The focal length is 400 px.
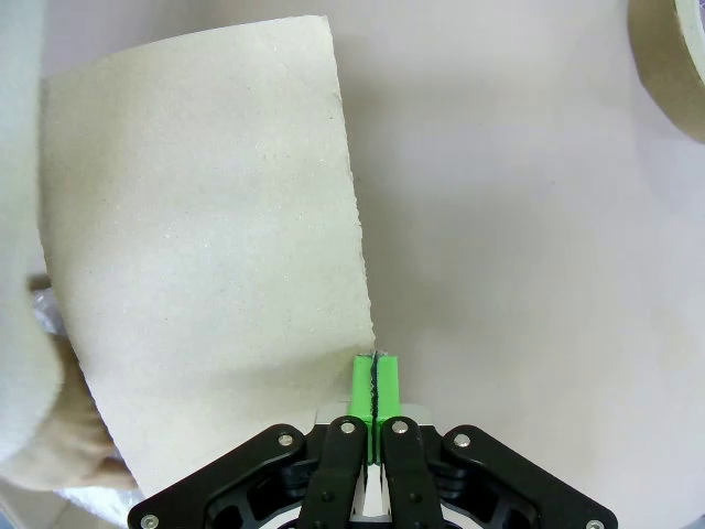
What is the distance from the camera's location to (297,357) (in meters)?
0.142

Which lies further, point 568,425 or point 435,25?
point 568,425

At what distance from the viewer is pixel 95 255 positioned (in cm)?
12.0

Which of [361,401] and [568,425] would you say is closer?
[361,401]

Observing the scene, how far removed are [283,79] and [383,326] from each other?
0.145 meters

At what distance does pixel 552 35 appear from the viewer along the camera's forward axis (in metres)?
0.163

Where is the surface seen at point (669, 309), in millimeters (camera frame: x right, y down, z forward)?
(202, 23, 197)

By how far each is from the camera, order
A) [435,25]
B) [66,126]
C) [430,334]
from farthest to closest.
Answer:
[430,334], [435,25], [66,126]

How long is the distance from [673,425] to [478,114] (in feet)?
0.905

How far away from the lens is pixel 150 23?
0.180 metres

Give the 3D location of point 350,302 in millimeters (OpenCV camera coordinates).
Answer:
(-1, 10, 139)

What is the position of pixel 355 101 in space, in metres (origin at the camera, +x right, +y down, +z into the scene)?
(0.001, -0.086, 0.186)

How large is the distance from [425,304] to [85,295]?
165 millimetres

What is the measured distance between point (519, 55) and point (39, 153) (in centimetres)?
21.8

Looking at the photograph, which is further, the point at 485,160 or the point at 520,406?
the point at 520,406

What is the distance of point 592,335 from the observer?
0.208 m

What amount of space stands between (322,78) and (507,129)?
110mm

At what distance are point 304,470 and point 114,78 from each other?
0.440ft

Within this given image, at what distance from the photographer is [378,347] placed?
22.5 centimetres

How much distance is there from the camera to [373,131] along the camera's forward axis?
19.0 cm

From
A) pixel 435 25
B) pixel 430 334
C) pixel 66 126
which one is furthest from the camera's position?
pixel 430 334

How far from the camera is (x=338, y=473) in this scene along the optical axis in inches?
3.35

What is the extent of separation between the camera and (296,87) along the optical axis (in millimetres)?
115
